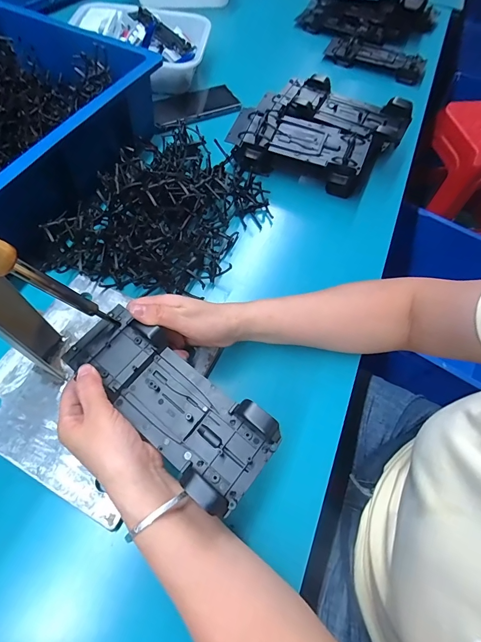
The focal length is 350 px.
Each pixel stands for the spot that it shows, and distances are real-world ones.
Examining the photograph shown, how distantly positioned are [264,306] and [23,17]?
553 mm

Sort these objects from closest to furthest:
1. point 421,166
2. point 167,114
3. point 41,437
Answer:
point 41,437
point 167,114
point 421,166

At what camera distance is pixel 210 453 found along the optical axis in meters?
0.278

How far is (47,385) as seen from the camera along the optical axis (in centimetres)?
34.4

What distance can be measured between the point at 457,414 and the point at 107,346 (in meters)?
0.286

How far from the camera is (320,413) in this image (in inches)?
14.73

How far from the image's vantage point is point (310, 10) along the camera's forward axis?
0.687 meters

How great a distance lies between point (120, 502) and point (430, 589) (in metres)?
0.201

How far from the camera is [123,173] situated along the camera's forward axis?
38.5 cm

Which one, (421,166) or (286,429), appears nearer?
(286,429)

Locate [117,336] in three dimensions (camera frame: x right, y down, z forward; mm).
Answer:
(-114, 13, 316)

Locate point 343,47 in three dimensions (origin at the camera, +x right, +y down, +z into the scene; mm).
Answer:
(193, -516, 636)

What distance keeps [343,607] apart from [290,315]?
1.164 ft

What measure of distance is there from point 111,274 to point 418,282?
0.340 meters

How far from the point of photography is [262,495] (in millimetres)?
333

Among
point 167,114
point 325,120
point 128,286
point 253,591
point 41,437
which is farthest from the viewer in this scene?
point 167,114

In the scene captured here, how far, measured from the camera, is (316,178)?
48.5 centimetres

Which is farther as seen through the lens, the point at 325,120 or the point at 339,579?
the point at 325,120

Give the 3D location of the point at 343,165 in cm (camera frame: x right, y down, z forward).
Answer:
(13.4, -20.6, 45.3)

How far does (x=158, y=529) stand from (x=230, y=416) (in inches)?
3.64

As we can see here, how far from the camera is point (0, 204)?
0.401 metres

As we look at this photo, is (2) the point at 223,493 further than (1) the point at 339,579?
No

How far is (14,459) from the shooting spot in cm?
31.3
